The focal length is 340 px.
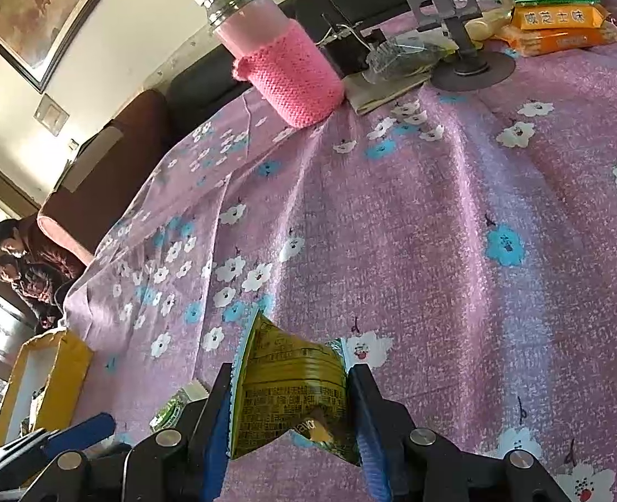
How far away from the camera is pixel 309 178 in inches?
10.39

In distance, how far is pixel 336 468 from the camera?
0.403ft

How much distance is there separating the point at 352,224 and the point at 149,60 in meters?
1.94

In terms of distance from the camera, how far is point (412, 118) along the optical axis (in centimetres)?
24.5

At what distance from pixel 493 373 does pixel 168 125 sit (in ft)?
6.28

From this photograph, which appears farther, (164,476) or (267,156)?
(267,156)

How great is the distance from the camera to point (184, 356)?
0.745 feet

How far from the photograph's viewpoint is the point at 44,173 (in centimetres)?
239.4

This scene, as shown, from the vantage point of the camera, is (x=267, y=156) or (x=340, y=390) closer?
(x=340, y=390)

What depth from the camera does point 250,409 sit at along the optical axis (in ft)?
0.31

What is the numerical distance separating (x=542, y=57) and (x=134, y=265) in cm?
46.5

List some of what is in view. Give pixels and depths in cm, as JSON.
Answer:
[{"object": "crumpled yellow-green foil snack packet", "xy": [289, 392], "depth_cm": 9.7}, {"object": "yellow cardboard box", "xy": [53, 375], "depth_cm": 27.3}]

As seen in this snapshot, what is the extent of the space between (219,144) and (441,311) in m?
0.45

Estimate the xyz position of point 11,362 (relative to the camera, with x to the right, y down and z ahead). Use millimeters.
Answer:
(-2649, 917, 2069)

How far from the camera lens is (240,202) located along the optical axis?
0.31 m

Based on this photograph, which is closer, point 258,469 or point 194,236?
point 258,469

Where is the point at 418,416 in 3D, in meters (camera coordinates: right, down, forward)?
(0.045, 0.064, 0.120)

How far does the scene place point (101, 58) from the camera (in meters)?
1.53
